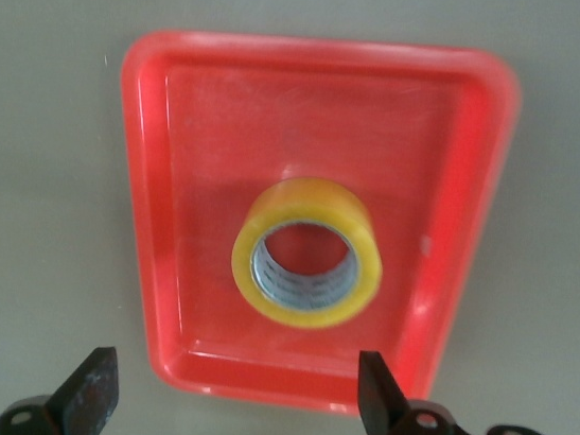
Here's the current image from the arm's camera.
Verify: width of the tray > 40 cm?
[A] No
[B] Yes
A
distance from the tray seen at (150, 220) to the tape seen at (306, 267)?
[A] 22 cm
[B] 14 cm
B
